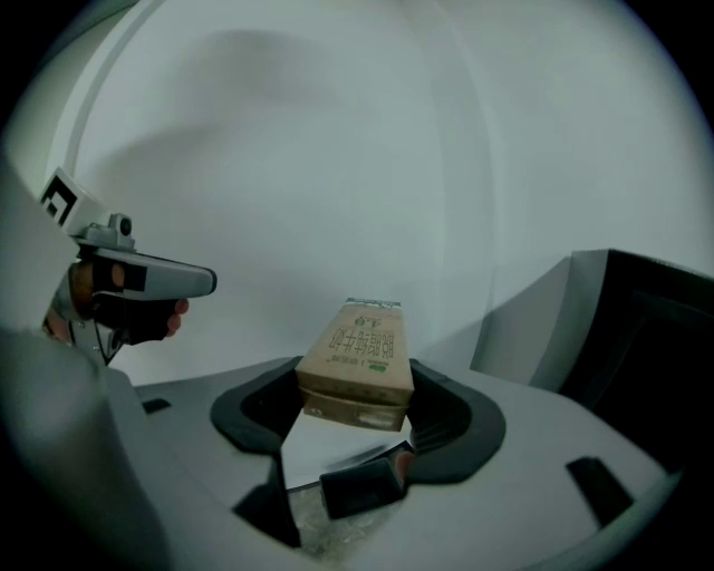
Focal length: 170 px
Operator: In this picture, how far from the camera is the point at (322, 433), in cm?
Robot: about 40.7 cm
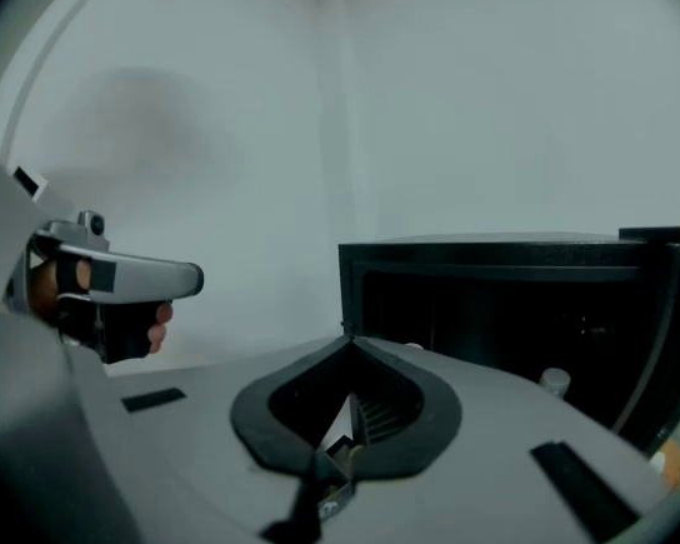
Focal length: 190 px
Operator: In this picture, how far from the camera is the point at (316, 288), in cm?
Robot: about 67.2 cm
